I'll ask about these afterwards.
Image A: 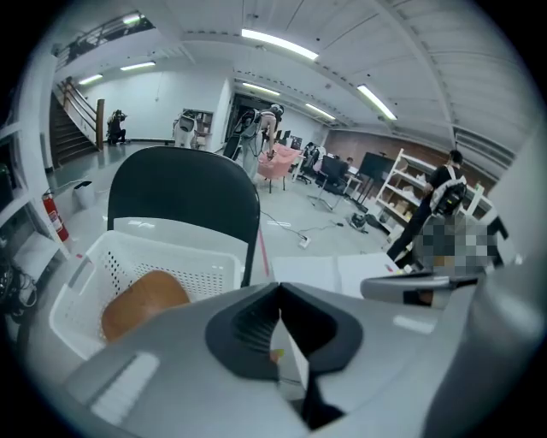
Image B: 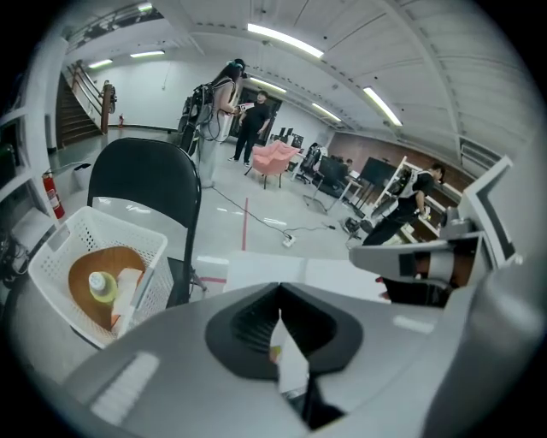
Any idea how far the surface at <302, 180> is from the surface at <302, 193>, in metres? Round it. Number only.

1.2

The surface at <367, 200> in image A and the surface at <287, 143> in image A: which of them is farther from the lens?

surface at <367, 200> in image A

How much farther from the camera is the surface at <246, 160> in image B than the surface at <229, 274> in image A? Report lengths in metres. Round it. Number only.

2.6

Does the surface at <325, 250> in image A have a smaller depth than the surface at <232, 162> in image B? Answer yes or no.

Yes

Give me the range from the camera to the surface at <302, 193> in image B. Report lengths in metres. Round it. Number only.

2.8

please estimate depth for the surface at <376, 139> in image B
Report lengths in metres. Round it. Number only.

3.4

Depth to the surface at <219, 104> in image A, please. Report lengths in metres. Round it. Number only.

2.6

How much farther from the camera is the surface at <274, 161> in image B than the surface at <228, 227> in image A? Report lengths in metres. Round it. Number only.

1.7

